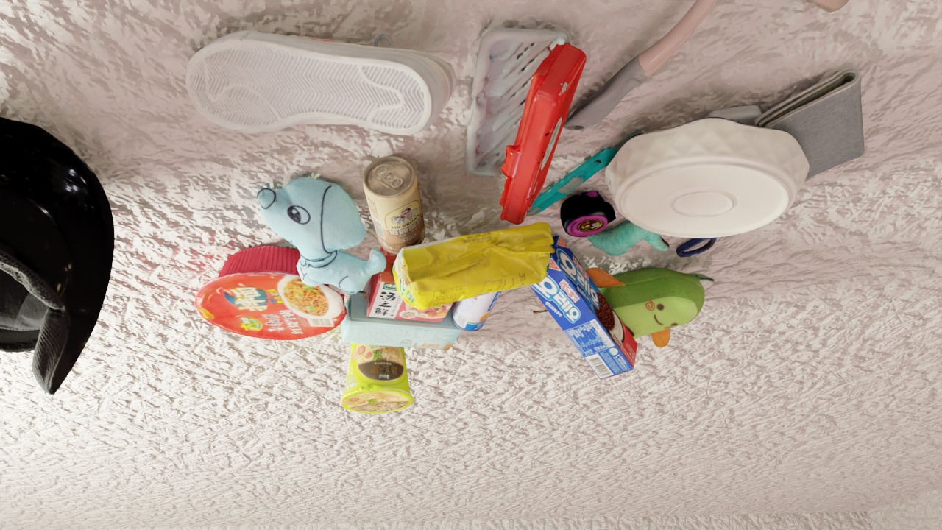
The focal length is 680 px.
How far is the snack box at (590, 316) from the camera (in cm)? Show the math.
Opposite edges: (550, 256), (632, 368)
Real size ~ 18.6 cm
Apparent size = sqrt((632 - 550)**2 + (368 - 256)**2) = 139 px
Depth = focal length * real size / apparent size = 680 * 18.6 / 139 = 91.0 cm
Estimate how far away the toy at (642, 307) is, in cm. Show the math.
Opposite edges: (586, 270), (704, 289)
Real size ~ 17.2 cm
Apparent size = sqrt((704 - 586)**2 + (289 - 270)**2) = 120 px
Depth = focal length * real size / apparent size = 680 * 17.2 / 120 = 97.5 cm
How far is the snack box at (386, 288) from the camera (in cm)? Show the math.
Opposite edges: (367, 304), (452, 304)
Real size ~ 11.7 cm
Apparent size = 452 - 367 = 85 px
Depth = focal length * real size / apparent size = 680 * 11.7 / 85 = 93.6 cm
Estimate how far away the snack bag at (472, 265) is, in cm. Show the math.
Opposite edges: (395, 282), (553, 250)
Real size ~ 18.4 cm
Apparent size = sqrt((553 - 395)**2 + (282 - 250)**2) = 161 px
Depth = focal length * real size / apparent size = 680 * 18.4 / 161 = 77.7 cm
